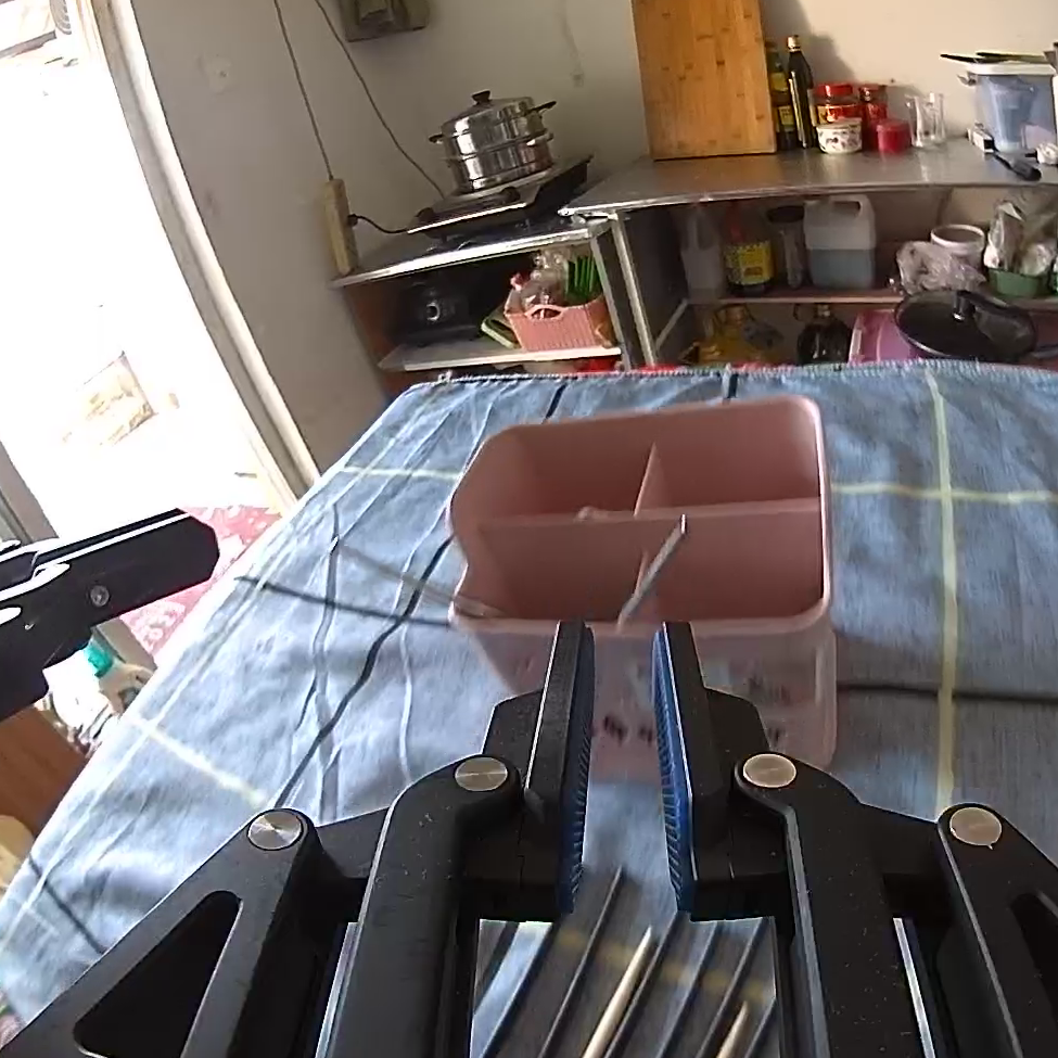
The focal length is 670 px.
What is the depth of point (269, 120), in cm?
124.6
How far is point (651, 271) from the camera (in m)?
1.384
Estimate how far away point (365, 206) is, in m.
1.545
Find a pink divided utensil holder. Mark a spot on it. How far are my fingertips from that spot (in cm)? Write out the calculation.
Where the fingertips would meet: pixel (622, 659), depth ≈ 12.9 cm
Pink divided utensil holder: pixel (730, 571), depth ≈ 26.3 cm
Ahead = object depth - fingertip depth = 26.3 - 12.9 = 13.4 cm
Right of the fingertips ≈ 4.4 cm
Down from the fingertips ≈ 0.2 cm
Total distance = √(ahead² + right² + down²) = √(13.4² + 4.4² + 0.2²) = 14.1 cm
